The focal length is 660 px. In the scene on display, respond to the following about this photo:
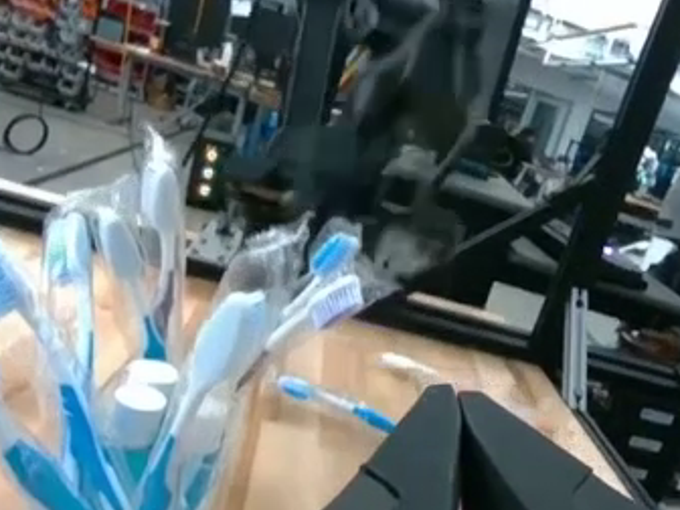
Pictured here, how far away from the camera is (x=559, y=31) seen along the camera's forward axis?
3.37 m

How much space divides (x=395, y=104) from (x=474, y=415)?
0.40 m

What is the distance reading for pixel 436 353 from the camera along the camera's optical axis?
0.55 metres

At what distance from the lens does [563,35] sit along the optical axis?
11.060 ft

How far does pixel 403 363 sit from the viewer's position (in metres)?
0.52

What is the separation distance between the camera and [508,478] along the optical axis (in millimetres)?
72

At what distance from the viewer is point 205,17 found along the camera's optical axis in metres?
3.90

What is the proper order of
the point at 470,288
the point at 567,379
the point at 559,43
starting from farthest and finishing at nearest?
the point at 559,43, the point at 470,288, the point at 567,379

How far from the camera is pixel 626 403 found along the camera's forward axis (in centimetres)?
78.6

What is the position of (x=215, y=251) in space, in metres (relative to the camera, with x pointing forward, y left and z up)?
(0.635, 0.116, 0.002)

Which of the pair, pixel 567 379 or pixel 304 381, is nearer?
pixel 304 381

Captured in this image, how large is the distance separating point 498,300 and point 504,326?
74mm

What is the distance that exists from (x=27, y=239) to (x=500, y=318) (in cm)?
44.7

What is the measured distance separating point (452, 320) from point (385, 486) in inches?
21.96

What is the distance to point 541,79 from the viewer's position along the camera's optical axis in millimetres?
3427

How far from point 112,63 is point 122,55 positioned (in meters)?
0.08

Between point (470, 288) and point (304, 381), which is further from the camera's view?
point (470, 288)

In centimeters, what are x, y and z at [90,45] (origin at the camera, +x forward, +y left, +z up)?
(402.6, 144.0, 120.9)

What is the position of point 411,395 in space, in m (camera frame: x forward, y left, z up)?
(0.473, -0.053, -0.103)

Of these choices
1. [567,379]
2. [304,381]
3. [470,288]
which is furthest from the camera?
[470,288]

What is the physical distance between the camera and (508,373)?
538 mm

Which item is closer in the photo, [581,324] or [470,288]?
[581,324]

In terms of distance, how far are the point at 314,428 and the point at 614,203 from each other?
1.581 feet
